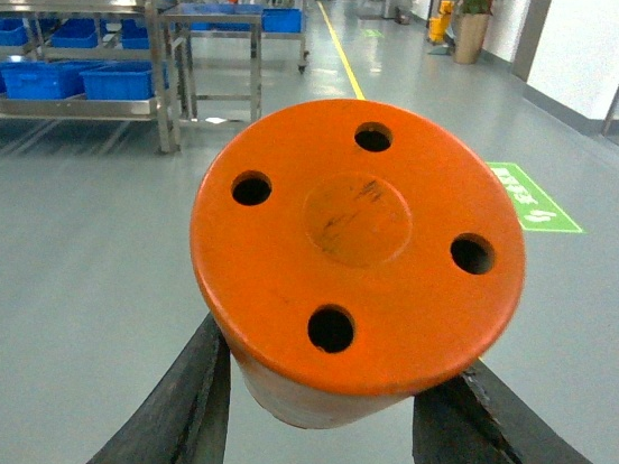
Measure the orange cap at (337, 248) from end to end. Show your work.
Physical size ≈ 4.7 cm
Edges: (191, 248), (523, 248)
Size in the image = 523 − 191 = 332 px
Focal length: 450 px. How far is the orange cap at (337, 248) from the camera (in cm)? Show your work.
Distance = focal length × physical size ÷ size in the image = 450 × 4.7 ÷ 332 = 6.4 cm
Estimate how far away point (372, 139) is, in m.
0.073
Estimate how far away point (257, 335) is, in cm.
6.0
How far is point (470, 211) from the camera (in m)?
0.065
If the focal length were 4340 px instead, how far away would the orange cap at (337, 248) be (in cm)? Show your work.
Distance = focal length × physical size ÷ size in the image = 4340 × 4.7 ÷ 332 = 61.4 cm
